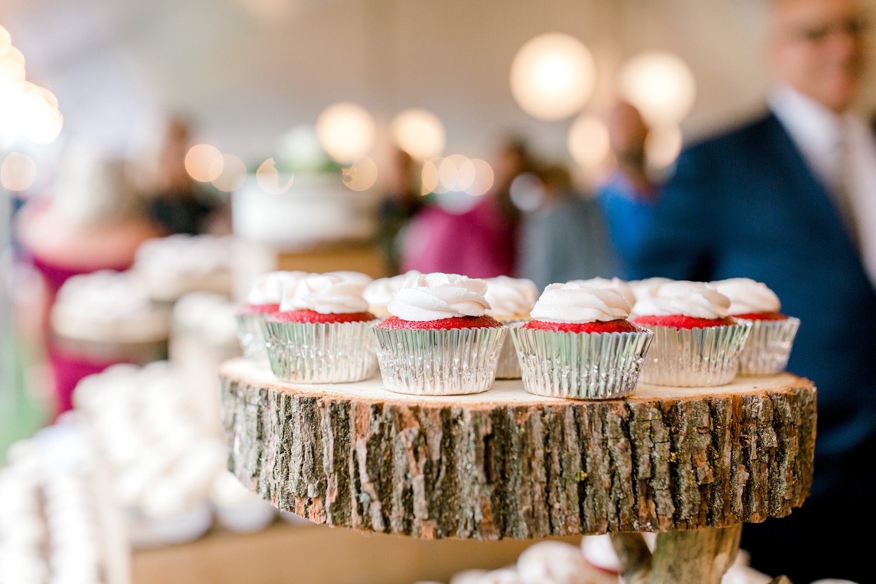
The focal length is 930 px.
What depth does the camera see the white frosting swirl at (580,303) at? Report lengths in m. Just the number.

0.484

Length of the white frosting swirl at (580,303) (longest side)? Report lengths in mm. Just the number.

49

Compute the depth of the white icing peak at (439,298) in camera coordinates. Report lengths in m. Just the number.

0.495

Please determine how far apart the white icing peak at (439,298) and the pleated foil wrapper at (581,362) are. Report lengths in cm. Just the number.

8.2

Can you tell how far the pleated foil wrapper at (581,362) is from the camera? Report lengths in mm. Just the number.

473

